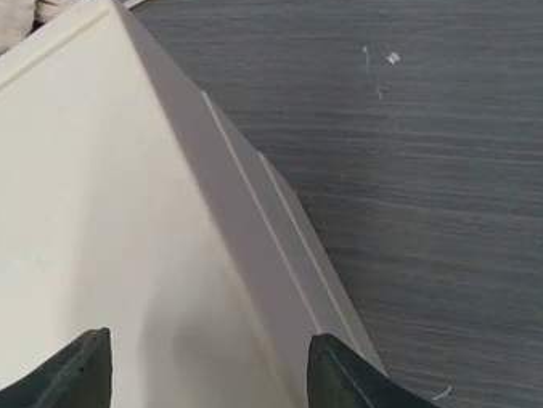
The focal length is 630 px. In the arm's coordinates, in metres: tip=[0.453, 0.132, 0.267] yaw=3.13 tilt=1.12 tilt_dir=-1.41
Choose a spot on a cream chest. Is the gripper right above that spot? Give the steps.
Cream chest: pixel (2, 278)
Spot straight below the gripper: (223, 347)
Error right in the image ≈ -0.069 m
Error up in the image ≈ 0.023 m
Image right, in the arm's axes = (cos(yaw), sin(yaw)) = (cos(3.13), sin(3.13)) = (-1.000, 0.012)
Image up, in the arm's axes = (-sin(yaw), cos(yaw)) = (-0.012, -1.000)
Move = error right * image right + error up * image up = -0.069 * (-1.000, 0.012) + 0.023 * (-0.012, -1.000) = (0.069, -0.024) m
Goal = tip + move = (0.453, 0.132) + (0.069, -0.024) = (0.522, 0.108) m
Length of the move = sqrt(0.069^2 + (-0.024)^2) = 0.073 m
Lined up (within 0.02 m)? 0.073 >= 0.02, so no
